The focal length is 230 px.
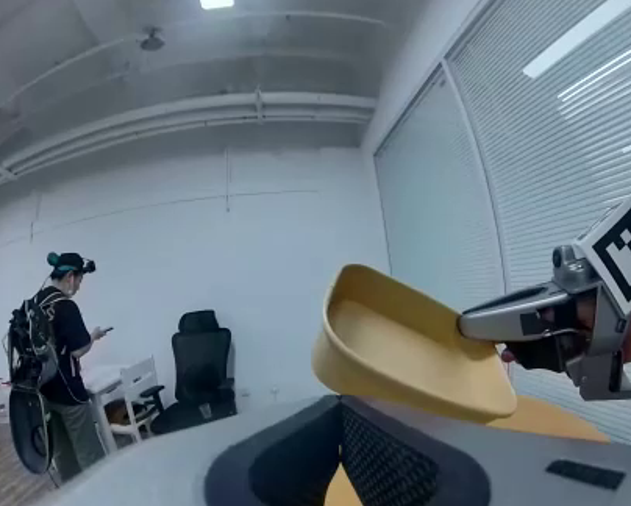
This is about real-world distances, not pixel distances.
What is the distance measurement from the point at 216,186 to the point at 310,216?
940 millimetres

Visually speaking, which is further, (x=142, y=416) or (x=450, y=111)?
(x=142, y=416)

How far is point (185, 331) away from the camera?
177.9 cm

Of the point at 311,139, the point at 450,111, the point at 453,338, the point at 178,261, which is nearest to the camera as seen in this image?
the point at 453,338

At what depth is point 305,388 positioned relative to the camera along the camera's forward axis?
1.908m

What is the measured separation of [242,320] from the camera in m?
1.961

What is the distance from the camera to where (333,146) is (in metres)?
2.373

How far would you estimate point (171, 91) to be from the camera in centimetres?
199.4

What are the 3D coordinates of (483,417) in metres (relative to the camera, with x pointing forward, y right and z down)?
(0.102, 0.103, 0.100)

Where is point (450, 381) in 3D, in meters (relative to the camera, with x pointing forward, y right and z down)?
(0.168, 0.119, 0.112)

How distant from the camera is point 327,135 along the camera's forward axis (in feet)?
7.889

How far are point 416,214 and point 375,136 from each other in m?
0.973

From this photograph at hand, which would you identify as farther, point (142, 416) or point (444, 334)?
point (142, 416)

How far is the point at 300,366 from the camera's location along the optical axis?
193.3 cm

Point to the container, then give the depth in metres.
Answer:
(408, 345), 0.203 metres

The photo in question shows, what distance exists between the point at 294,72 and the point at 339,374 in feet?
9.226

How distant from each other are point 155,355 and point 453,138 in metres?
2.758

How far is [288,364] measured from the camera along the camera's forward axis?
75.96 inches
